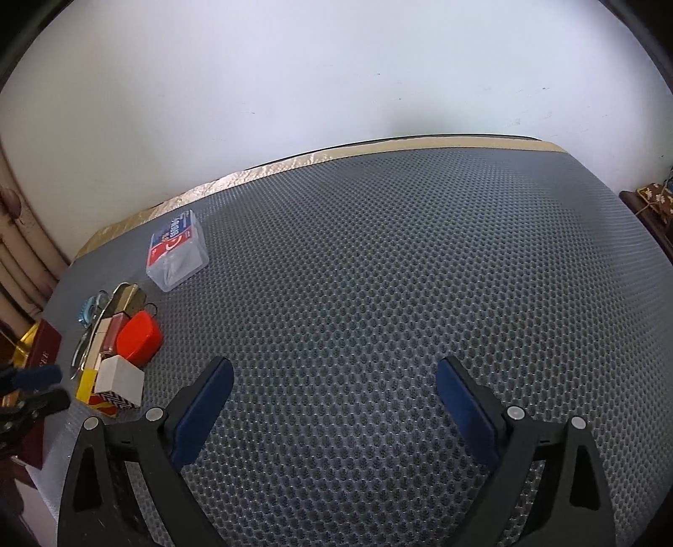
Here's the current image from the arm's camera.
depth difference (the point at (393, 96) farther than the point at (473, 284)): 14.7 cm
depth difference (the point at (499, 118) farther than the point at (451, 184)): 5.8 cm
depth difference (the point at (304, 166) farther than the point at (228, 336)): 15.2 cm
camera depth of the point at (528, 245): 16.2 cm
